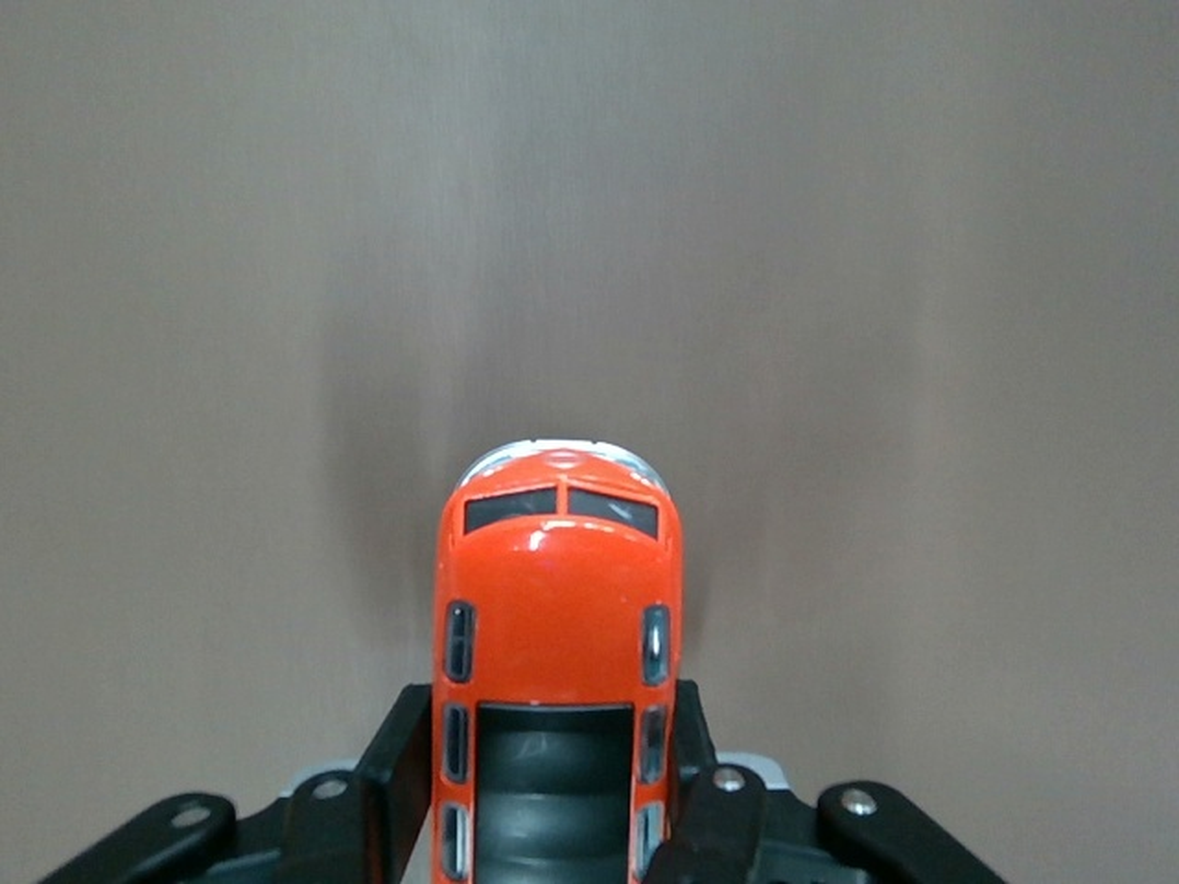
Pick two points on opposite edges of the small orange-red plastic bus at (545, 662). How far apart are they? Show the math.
True size: about 4.3 cm
Edges: (435, 662), (678, 662)
Size in the image = 678 - 435 = 243 px
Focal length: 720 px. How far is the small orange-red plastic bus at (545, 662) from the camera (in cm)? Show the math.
Depth = focal length * true size / size in the image = 720 * 4.3 / 243 = 12.7 cm
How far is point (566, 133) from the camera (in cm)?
16.4
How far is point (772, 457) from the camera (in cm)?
17.0
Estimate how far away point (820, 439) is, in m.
0.17
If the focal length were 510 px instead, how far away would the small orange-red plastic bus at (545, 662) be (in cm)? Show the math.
Depth = focal length * true size / size in the image = 510 * 4.3 / 243 = 9.0 cm
